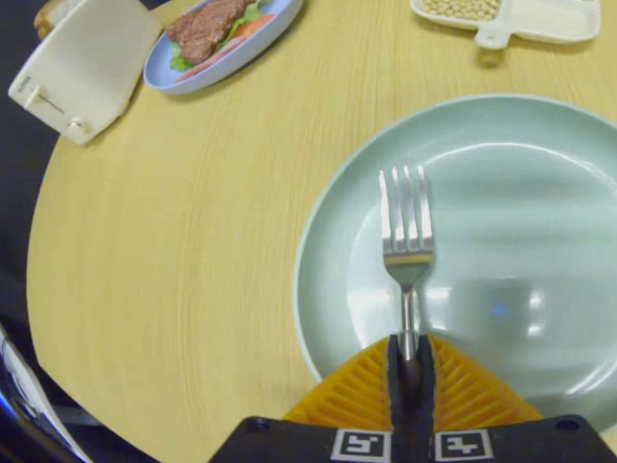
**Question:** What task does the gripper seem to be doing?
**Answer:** Handling a fork over a plate

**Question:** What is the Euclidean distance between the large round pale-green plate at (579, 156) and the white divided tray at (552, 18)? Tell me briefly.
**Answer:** Estimated: 147 mm.

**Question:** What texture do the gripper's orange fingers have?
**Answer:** They have a ribbed texture with raised ridges.

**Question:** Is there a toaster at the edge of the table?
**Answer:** Yes, a white toaster is at the upper left edge of the table.

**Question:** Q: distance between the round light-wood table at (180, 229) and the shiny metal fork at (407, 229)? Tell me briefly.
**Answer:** My estimate is 173 mm.

